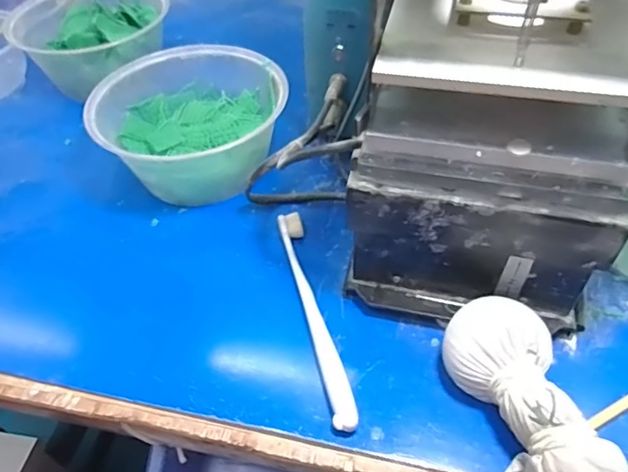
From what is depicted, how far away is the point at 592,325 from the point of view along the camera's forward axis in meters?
0.359

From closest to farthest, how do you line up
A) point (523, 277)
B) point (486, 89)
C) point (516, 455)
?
point (486, 89) < point (516, 455) < point (523, 277)

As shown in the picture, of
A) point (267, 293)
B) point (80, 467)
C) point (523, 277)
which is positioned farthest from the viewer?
point (80, 467)

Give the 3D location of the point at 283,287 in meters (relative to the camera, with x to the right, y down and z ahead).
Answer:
(-0.023, 0.039, 0.392)

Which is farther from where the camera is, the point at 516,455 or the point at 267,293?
the point at 267,293

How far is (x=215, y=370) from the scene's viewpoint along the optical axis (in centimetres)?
35.6

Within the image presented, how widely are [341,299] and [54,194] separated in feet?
0.947

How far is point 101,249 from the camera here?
428 millimetres

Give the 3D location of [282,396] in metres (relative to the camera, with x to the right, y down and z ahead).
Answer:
(-0.020, 0.103, 0.334)

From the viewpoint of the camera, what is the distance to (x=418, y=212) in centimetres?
30.6

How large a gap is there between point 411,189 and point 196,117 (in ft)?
0.858

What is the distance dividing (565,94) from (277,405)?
0.241 m

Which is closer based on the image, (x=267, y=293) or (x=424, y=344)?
(x=424, y=344)

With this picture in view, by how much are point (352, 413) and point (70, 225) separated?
0.960 ft

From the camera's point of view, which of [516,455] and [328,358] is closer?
[516,455]

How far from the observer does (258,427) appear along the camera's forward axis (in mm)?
323

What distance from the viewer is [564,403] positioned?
27.6cm

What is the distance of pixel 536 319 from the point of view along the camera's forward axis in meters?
0.319

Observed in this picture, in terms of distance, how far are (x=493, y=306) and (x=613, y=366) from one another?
0.306 ft

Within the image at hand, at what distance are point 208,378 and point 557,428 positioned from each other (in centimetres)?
21.5

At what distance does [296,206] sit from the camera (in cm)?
44.8

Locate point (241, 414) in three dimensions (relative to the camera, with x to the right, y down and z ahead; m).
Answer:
(-0.046, 0.113, 0.330)

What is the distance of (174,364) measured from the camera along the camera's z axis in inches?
14.30
